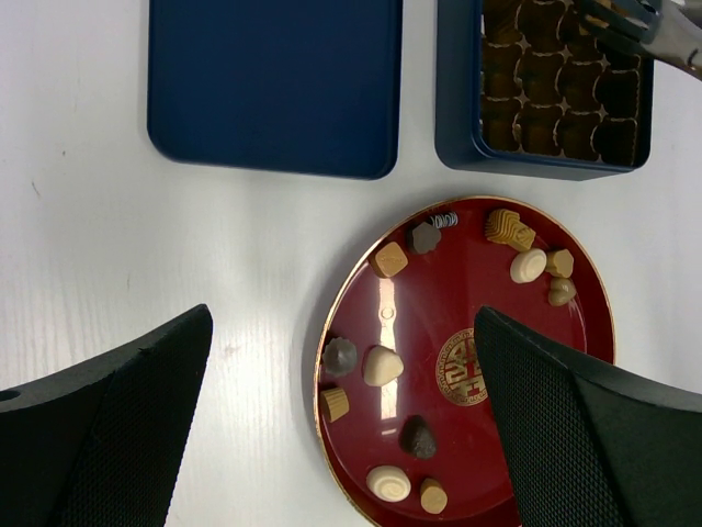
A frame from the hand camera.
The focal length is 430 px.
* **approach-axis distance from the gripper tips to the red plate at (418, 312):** 12.3cm
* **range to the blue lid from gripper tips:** 24.1cm
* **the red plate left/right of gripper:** right
